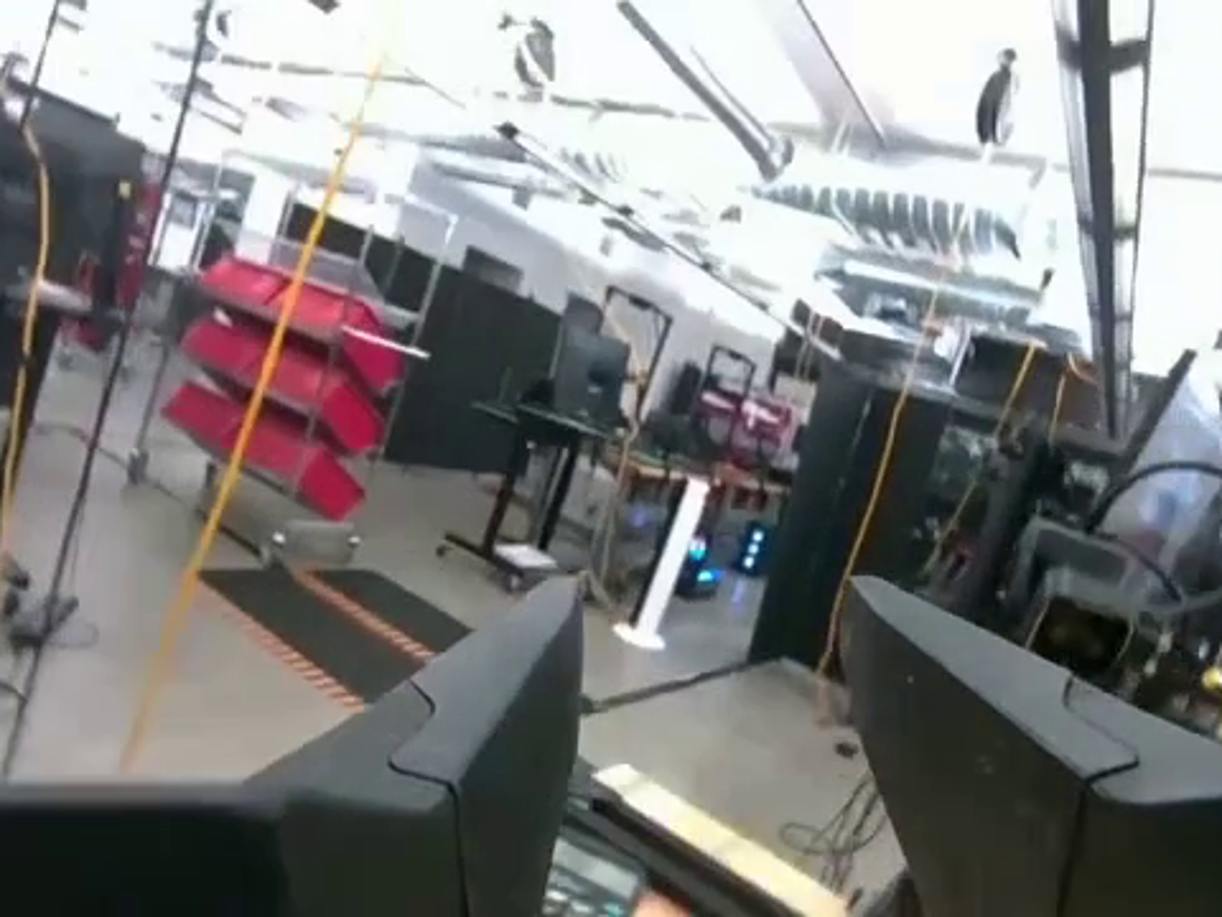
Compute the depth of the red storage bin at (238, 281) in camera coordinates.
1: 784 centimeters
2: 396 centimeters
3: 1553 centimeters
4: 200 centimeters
2
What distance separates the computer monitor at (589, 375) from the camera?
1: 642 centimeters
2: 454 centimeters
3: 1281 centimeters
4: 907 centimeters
2
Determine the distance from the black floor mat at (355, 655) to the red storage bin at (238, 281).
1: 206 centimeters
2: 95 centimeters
1
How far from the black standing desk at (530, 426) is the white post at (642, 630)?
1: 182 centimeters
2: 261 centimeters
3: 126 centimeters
3
